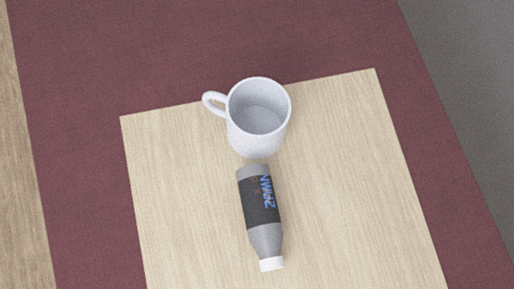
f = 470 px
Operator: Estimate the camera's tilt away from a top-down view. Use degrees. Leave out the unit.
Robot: 19
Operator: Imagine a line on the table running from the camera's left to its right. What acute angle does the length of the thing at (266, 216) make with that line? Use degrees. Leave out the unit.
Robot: 79
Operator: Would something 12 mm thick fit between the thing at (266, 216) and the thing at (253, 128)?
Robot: Yes
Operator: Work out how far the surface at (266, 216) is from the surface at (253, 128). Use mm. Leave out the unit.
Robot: 138
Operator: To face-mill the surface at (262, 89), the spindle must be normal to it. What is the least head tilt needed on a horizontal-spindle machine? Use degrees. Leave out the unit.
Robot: 0
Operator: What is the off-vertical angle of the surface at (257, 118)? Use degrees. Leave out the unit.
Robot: 90
